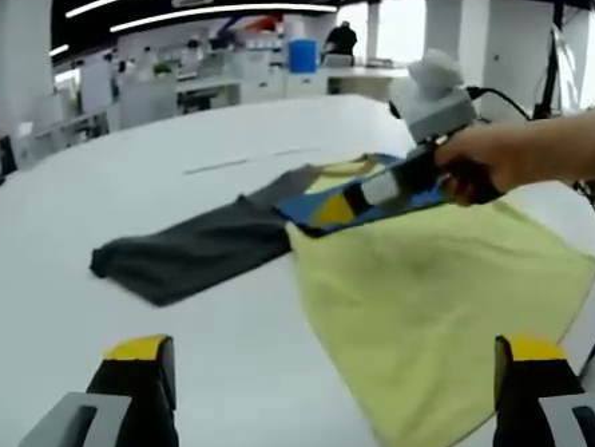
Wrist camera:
Seen from the camera, the T-shirt near (x=427, y=280) lies at a depth of 251 mm.
From where the picture was taken, the grey sleeve near (x=194, y=250) is about 294 mm away.
Of the spot at (x=425, y=321) and the spot at (x=292, y=36), the one in front from the camera's view is the spot at (x=425, y=321).
The distance from the camera to the spot at (x=336, y=275) comes out to 266 mm.
The distance from the camera to the spot at (x=269, y=95) comes out to 2255 mm.
The distance from the camera to the spot at (x=137, y=39) is 4579 mm.
The range from the camera to the spot at (x=342, y=180) is 436 mm.
Between the spot at (x=292, y=36) and the grey sleeve near (x=194, y=250), the distance is 6431 mm.
